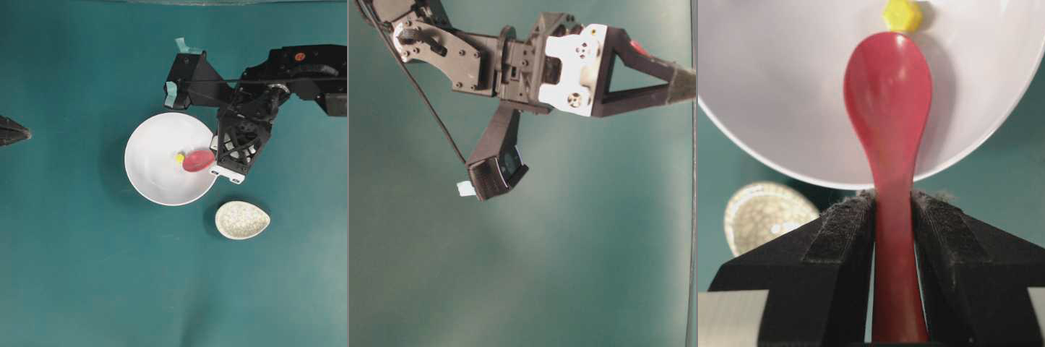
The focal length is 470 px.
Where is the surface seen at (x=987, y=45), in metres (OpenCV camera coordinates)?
(0.046, -0.051, 0.187)

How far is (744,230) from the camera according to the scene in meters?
0.270

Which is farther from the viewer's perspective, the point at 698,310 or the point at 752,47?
the point at 752,47

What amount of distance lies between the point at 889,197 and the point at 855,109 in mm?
40

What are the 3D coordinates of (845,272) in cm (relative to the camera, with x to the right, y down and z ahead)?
(-0.5, 1.9, 8.7)

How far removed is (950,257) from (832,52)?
5.89 inches

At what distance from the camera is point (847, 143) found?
204 mm

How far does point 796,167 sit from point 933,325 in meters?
0.100

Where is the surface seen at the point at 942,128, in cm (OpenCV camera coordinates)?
(2.9, -1.8, 18.8)

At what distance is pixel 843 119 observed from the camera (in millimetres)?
211

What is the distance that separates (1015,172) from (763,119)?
12.8 centimetres

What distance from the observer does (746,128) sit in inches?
7.60

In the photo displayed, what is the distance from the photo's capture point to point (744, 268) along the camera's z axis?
81mm

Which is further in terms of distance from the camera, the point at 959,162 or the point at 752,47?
the point at 959,162

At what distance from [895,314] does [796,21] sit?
144mm

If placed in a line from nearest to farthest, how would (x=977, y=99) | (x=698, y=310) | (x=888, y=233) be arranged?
(x=698, y=310)
(x=888, y=233)
(x=977, y=99)

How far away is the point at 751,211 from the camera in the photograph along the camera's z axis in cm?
26.4

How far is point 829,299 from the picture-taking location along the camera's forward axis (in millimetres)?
77

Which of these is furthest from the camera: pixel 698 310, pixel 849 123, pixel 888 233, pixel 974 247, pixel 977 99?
pixel 849 123

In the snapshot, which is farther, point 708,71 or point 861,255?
point 708,71

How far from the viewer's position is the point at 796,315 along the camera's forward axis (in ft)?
0.248

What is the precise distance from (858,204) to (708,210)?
0.188 m

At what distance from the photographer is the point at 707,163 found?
277 mm
